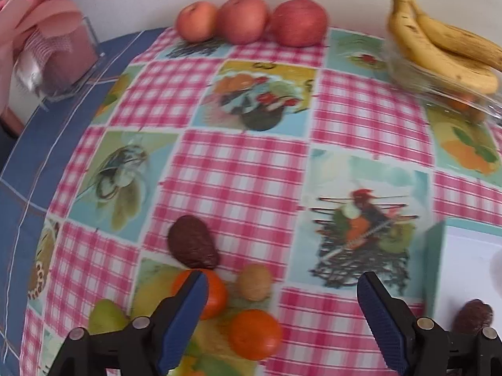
From where the picture was taken, the small brown fruit @ <253, 280> is about 155 millimeters away.
From where the picture was taken, the tangerine @ <255, 335> is about 135 millimeters away.
The span of the small brown fruit @ <253, 280> from edge to edge is 23 millimeters.
